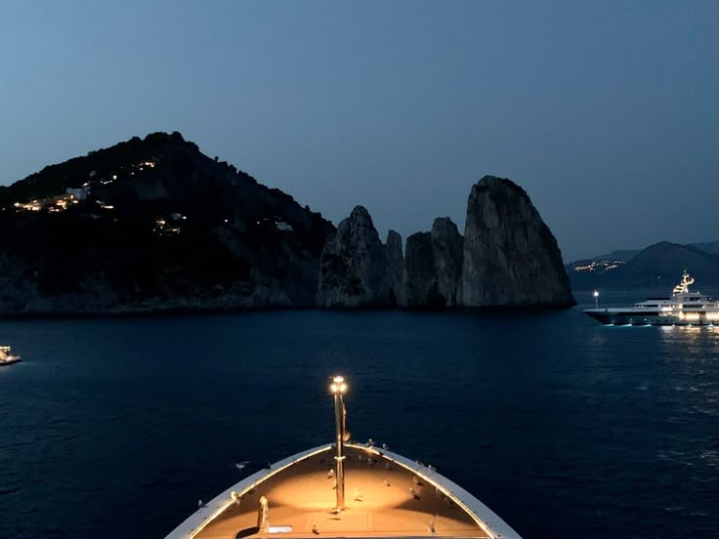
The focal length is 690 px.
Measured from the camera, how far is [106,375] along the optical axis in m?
75.2

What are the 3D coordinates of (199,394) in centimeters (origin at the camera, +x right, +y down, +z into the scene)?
(-1392, 1094, 6006)

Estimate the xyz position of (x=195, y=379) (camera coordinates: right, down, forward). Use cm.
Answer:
(-1687, 1133, 7106)

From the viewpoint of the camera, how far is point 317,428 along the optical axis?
4475cm

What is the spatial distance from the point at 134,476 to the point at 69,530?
6.91 metres

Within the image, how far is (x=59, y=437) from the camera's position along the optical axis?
4338cm

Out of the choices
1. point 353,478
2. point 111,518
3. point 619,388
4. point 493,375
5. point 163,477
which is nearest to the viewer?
point 353,478

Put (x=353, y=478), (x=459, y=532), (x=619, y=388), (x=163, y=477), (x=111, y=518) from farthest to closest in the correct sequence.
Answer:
(x=619, y=388) → (x=163, y=477) → (x=111, y=518) → (x=353, y=478) → (x=459, y=532)

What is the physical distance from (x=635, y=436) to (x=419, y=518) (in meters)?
27.8

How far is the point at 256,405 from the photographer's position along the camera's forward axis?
5372 centimetres

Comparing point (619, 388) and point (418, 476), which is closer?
point (418, 476)

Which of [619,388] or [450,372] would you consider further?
[450,372]

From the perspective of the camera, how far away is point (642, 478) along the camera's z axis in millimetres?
31750

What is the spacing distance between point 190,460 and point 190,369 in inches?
1763

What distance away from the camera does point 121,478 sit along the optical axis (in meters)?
33.2

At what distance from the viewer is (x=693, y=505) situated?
28.1m

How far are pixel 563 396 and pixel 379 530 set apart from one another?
43.0m

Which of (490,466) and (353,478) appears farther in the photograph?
(490,466)

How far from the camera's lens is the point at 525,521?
26.5 m

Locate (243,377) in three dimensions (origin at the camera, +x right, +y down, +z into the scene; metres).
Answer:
(-12.06, 11.25, 71.81)

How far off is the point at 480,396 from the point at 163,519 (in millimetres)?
34595

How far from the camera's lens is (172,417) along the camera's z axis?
162ft

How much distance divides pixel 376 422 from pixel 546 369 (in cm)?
3278
